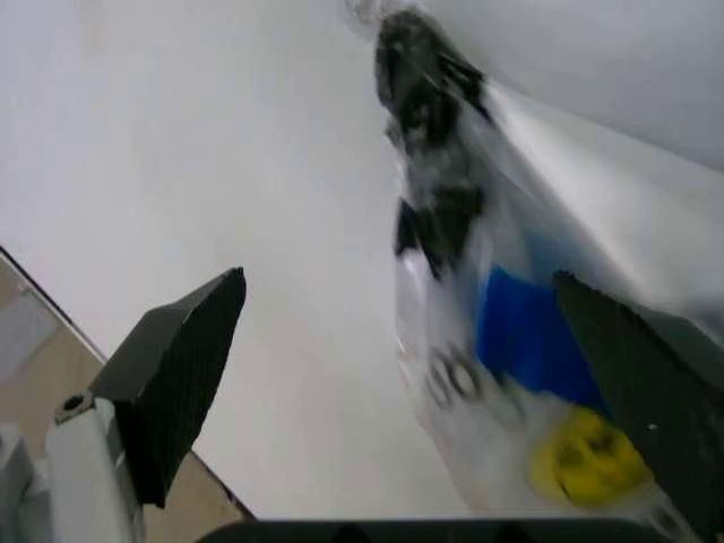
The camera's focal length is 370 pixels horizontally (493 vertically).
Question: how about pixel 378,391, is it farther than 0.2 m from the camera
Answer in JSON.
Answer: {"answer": true}

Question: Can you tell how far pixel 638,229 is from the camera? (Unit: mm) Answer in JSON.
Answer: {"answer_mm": 165}

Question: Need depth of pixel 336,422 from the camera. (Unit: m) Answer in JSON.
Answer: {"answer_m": 0.483}

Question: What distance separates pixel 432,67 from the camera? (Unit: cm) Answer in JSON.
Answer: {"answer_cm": 21.5}

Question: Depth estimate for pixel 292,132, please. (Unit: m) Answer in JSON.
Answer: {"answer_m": 0.315}

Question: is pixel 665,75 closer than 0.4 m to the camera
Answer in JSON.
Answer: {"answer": true}

